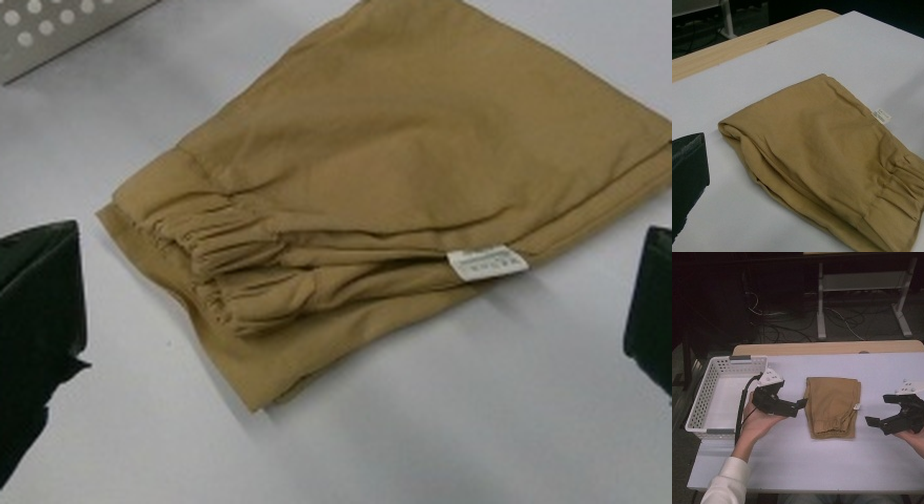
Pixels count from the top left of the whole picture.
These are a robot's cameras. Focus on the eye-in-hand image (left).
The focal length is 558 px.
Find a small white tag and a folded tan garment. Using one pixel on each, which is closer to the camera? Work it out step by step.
Small white tag: pixel (486, 264), depth ≈ 21.0 cm
Folded tan garment: pixel (396, 159), depth ≈ 24.9 cm
Depths: 21.0 < 24.9
Closer to the camera: small white tag
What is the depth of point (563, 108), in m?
0.262
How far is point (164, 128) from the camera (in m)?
0.314
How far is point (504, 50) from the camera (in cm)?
28.9
